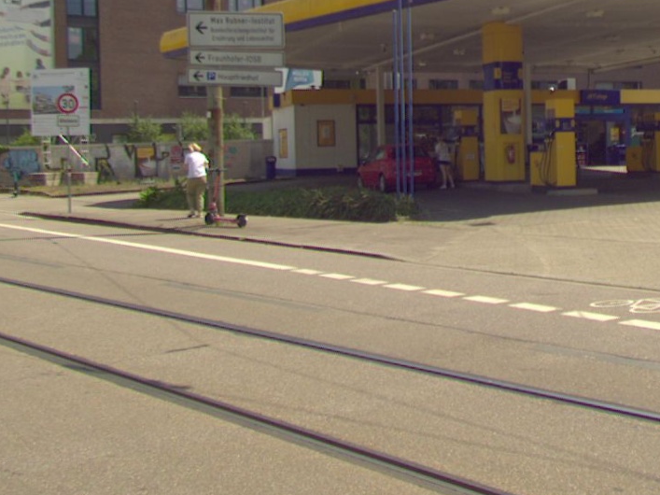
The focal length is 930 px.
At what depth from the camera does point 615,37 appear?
29.6m

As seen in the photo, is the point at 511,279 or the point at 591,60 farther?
the point at 591,60

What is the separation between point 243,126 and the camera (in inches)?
2769

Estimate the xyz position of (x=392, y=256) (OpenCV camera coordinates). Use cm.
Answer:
(93, 13, 1366)

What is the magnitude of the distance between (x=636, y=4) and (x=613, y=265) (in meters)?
13.8

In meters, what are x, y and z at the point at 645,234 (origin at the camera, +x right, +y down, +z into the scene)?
(4.91, -0.15, 14.06)

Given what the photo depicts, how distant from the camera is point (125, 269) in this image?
12.9 metres

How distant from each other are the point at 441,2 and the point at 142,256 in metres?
11.0

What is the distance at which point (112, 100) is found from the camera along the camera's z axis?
66.2 metres

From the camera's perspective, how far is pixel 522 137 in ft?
84.8

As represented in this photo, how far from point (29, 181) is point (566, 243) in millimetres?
36296

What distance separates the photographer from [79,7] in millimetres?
65156

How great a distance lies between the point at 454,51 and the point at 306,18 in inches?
365

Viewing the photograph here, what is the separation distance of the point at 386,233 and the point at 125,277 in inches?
220

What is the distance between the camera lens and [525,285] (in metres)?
10.2

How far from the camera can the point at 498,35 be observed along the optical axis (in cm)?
2536

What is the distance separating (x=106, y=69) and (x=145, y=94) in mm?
3015

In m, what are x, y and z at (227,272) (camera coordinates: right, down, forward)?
(-1.25, 0.28, 12.10)

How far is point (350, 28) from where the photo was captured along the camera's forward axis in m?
27.0

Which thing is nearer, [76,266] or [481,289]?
[481,289]

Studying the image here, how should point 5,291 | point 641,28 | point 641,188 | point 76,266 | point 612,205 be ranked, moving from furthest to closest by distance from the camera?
1. point 641,28
2. point 641,188
3. point 612,205
4. point 76,266
5. point 5,291

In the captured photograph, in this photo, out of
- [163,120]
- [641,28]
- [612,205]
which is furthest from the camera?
[163,120]

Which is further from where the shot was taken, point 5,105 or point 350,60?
point 5,105
